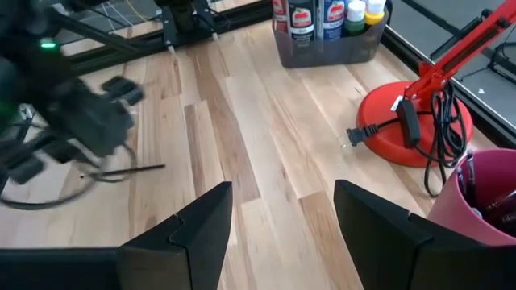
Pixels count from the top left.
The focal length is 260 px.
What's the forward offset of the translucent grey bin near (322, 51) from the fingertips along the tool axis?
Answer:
0.407 m
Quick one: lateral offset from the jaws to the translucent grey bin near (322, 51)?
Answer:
Right by 0.097 m
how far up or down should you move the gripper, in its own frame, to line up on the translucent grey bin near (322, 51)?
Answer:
Up by 0.047 m
